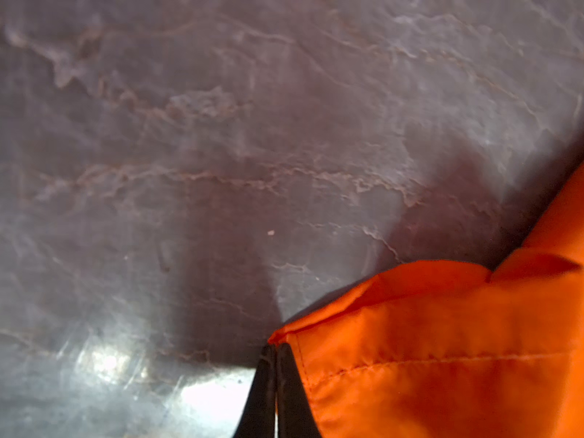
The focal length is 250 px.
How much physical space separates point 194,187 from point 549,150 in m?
0.162

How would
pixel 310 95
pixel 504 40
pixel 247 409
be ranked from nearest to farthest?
pixel 247 409 → pixel 310 95 → pixel 504 40

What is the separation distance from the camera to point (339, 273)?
102 millimetres

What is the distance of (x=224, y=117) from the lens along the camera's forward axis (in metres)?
0.082

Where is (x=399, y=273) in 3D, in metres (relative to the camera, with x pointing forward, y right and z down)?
(0.109, 0.046, 0.022)

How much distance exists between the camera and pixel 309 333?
0.099 m

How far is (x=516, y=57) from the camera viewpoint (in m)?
0.112

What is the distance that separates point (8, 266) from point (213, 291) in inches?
2.41

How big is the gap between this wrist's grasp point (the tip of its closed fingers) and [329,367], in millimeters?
24

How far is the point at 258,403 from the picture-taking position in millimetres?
66

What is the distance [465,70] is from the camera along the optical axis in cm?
10.6

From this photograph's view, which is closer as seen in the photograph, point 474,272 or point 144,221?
point 144,221

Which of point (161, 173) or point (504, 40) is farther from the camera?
point (504, 40)

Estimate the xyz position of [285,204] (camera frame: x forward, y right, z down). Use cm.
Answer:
(9.2, -0.3, -0.5)

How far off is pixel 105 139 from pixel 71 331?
0.195ft

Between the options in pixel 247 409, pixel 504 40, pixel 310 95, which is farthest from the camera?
pixel 504 40

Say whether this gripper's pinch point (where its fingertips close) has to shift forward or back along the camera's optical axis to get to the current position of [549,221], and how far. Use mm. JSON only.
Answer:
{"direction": "forward", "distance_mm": 25}

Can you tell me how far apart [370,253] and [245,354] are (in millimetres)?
63

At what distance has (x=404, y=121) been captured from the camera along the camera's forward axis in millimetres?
101

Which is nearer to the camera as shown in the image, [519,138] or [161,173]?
[161,173]

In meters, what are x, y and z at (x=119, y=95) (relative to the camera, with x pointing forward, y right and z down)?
(0.072, -0.053, -0.035)

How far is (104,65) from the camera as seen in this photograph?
70 mm

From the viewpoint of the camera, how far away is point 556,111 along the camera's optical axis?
122mm

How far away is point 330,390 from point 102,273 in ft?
0.311

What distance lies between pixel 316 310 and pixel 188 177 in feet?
0.224

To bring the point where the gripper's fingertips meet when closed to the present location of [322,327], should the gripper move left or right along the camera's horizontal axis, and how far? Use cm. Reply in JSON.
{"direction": "right", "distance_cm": 1.9}

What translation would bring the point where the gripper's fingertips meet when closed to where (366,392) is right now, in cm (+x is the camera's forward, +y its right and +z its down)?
(1.1, 3.7, 1.7)
